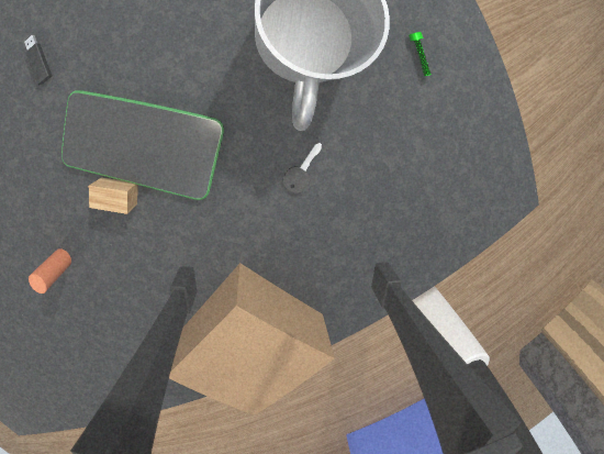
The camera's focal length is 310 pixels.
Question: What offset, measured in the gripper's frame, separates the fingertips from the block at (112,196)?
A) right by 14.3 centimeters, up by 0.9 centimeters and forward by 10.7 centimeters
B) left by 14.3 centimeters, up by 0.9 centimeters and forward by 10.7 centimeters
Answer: B

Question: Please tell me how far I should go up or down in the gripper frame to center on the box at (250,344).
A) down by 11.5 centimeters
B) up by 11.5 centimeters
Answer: A

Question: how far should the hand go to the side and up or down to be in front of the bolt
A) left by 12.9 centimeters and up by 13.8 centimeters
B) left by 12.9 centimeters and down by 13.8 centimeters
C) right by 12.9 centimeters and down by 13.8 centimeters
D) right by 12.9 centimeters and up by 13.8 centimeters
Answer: D

